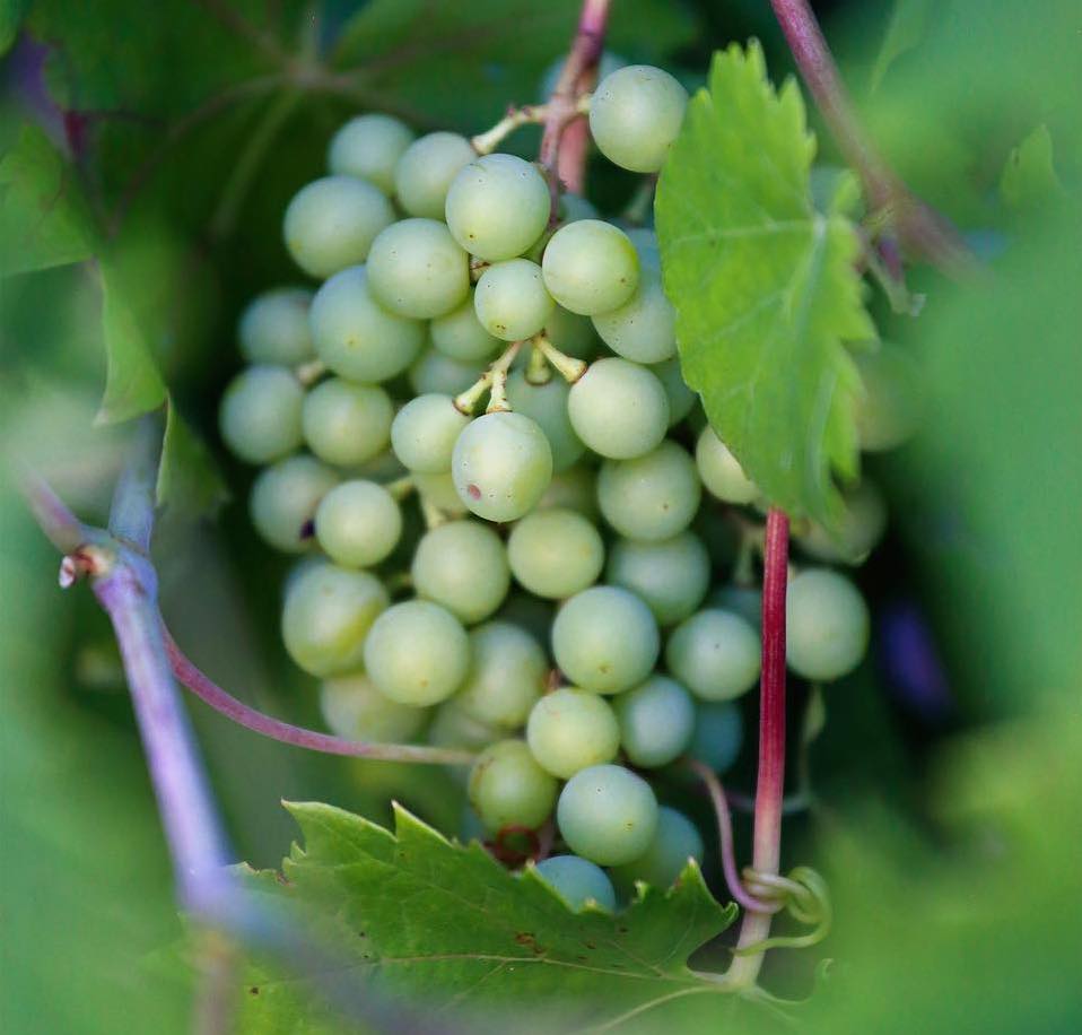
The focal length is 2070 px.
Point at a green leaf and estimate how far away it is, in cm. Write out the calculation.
Location: (476, 930)
Opposite edges: (259, 883), (726, 998)
Size in pixels = √((726 − 259)² + (998 − 883)²) = 481 px
Real size ≈ 6.1 cm
Depth = focal length × real size ÷ size in pixels = 2070 × 6.1 ÷ 481 = 26.3 cm
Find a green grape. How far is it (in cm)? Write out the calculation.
Location: (361, 330)
Opposite edges: (320, 289), (401, 371)
Size in pixels = √((401 − 320)² + (371 − 289)²) = 115 px
Real size ≈ 1.6 cm
Depth = focal length × real size ÷ size in pixels = 2070 × 1.6 ÷ 115 = 28.8 cm
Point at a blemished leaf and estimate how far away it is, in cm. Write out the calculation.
Location: (764, 286)
Opposite edges: (720, 55), (804, 513)
Size in pixels = √((804 − 720)² + (513 − 55)²) = 466 px
Real size ≈ 5.5 cm
Depth = focal length × real size ÷ size in pixels = 2070 × 5.5 ÷ 466 = 24.4 cm
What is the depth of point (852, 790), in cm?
30.9
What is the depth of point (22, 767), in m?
0.272
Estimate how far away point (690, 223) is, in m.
0.253
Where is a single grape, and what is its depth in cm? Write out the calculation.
Location: (417, 653)
Opposite edges: (371, 629), (464, 677)
Size in pixels = √((464 − 371)² + (677 − 629)²) = 105 px
Real size ≈ 1.5 cm
Depth = focal length × real size ÷ size in pixels = 2070 × 1.5 ÷ 105 = 29.6 cm
